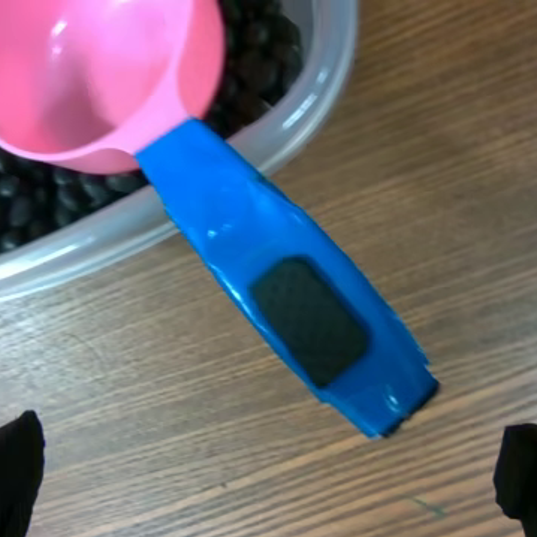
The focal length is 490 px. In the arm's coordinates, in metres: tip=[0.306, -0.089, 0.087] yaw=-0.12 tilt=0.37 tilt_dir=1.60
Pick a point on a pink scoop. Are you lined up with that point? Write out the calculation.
Pink scoop: pixel (89, 74)
Going straight down, the gripper lands at: (293, 341)
Offset right in the image ≈ -0.063 m
Offset up in the image ≈ 0.091 m
Image right, in the arm's axes = (cos(yaw), sin(yaw)) = (cos(-0.12), sin(-0.12)) = (0.993, -0.120)
Image up, in the arm's axes = (-sin(yaw), cos(yaw)) = (0.120, 0.993)
Move = offset right × image right + offset up × image up = -0.063 × (0.993, -0.120) + 0.091 × (0.120, 0.993) = (-0.052, 0.098) m
Goal = tip + move = (0.306, -0.089) + (-0.052, 0.098) = (0.254, 0.009) m
Length of the move = √((-0.052)² + 0.098²) = 0.111 m
Lined up (within 0.02 m)? 0.111 ≥ 0.02, so no
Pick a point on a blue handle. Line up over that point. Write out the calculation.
Blue handle: pixel (298, 286)
Going straight down, the gripper lands at: (293, 341)
Offset right in the image ≈ 0.003 m
Offset up in the image ≈ 0.031 m
Image right, in the arm's axes = (cos(yaw), sin(yaw)) = (cos(-0.12), sin(-0.12)) = (0.993, -0.120)
Image up, in the arm's axes = (-sin(yaw), cos(yaw)) = (0.120, 0.993)
Move = offset right × image right + offset up × image up = 0.003 × (0.993, -0.120) + 0.031 × (0.120, 0.993) = (0.007, 0.030) m
Goal = tip + move = (0.306, -0.089) + (0.007, 0.030) = (0.313, -0.059) m
Length of the move = √(0.007² + 0.030²) = 0.031 m
Lined up before moving (within 0.02 m)? 0.031 ≥ 0.02, so no
